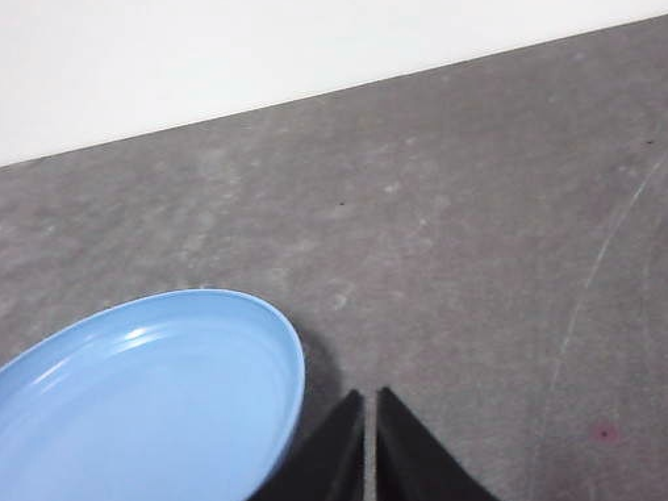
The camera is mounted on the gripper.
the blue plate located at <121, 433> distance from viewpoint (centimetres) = 30.9
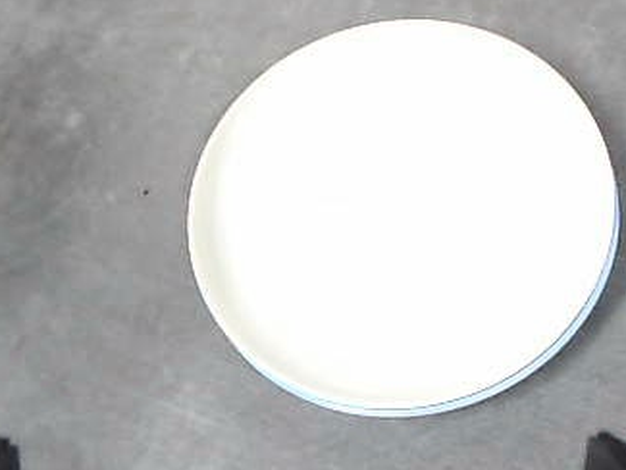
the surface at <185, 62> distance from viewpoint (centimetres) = 53.1
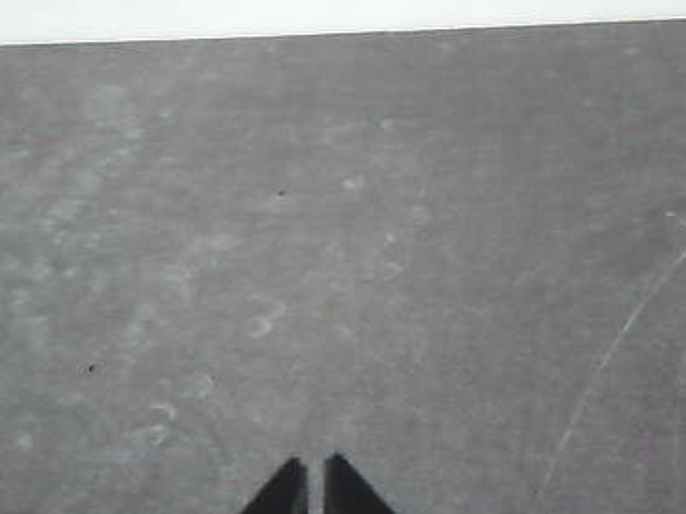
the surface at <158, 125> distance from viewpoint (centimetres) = 56.1
